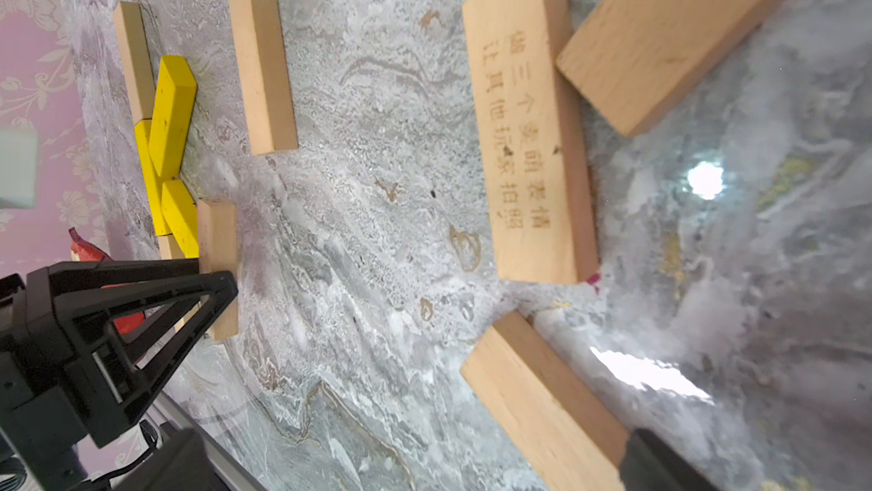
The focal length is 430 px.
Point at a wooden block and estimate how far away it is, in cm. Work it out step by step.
Location: (517, 20)
Opposite edges: (478, 133), (579, 122)
Span in the image = √((579 - 478)² + (133 - 122)²) = 102 px
Actual span ≈ 2.7 cm
Distance = focal length · actual span / span in the image = 430 · 2.7 / 102 = 11.4 cm
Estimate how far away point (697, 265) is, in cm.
10.3
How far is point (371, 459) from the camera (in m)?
0.22
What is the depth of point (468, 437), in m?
0.17
